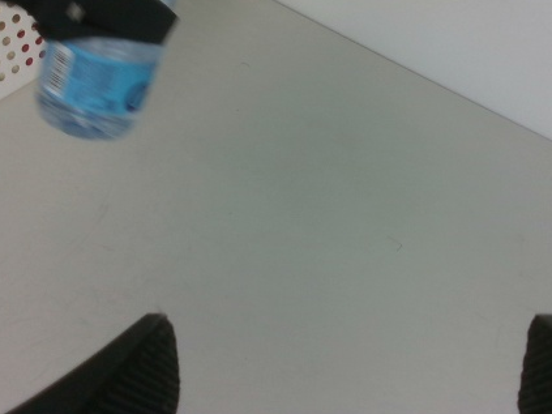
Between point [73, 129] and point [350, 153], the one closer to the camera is point [73, 129].
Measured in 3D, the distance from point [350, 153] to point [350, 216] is 7.9 cm.
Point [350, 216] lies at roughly 51.7 cm from the camera.
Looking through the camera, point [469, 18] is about 56.5 cm away.
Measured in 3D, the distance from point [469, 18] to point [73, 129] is 39.5 cm.
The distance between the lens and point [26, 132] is 57.5 cm.
